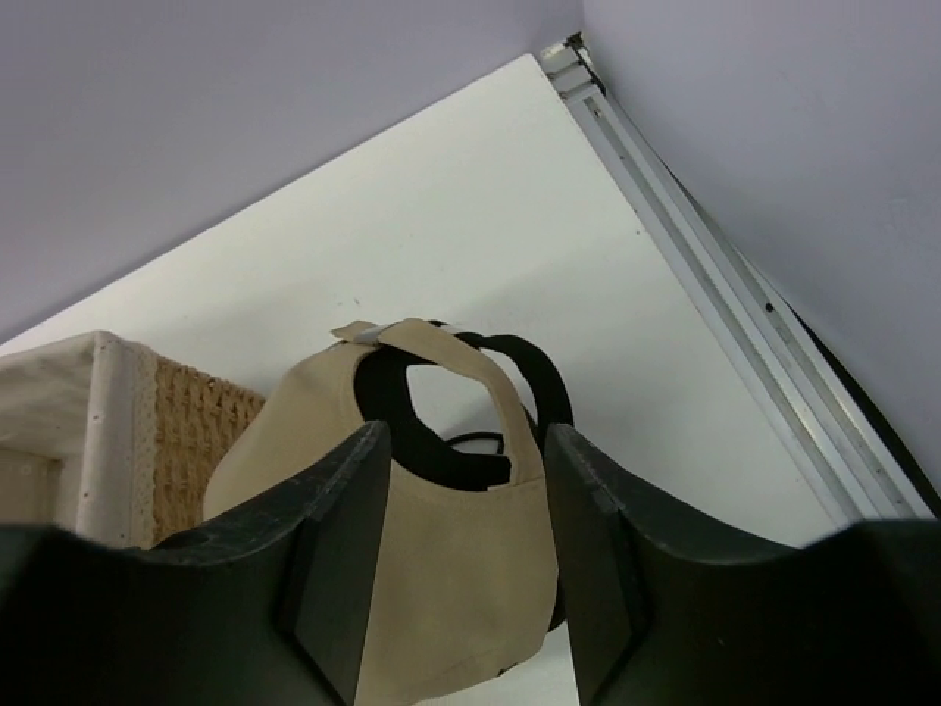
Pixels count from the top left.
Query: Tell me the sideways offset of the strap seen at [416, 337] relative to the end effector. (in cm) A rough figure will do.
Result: left 2
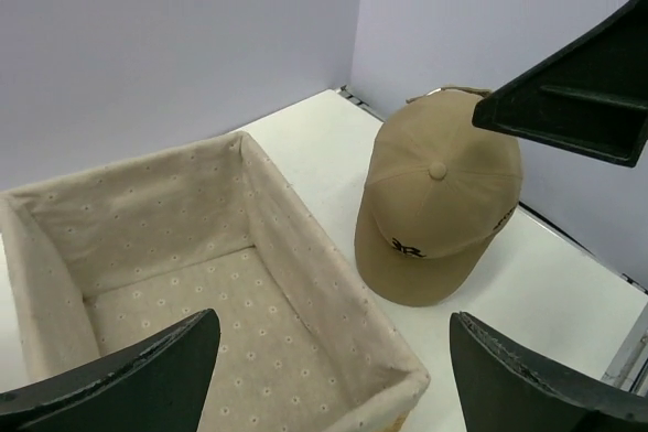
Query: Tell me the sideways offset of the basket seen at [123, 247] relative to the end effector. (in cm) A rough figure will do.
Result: left 27
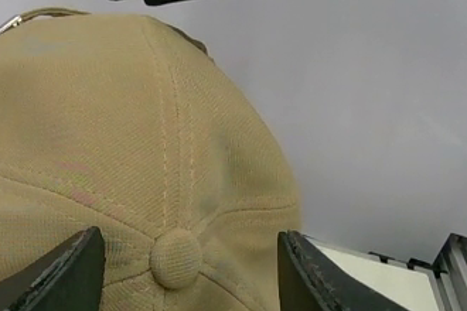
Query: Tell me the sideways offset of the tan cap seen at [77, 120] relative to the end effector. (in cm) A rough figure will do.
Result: left 4
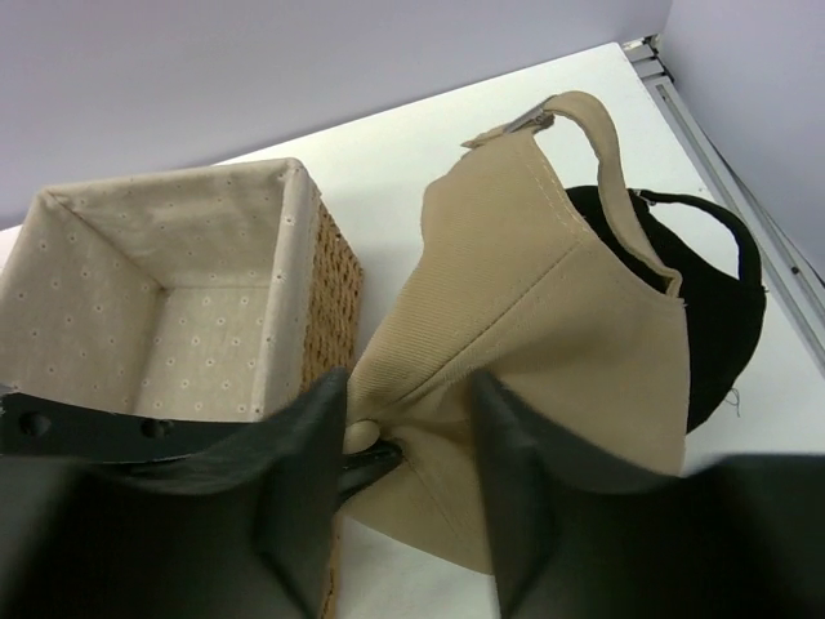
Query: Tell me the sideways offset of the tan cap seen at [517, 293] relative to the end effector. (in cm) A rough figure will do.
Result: right 4
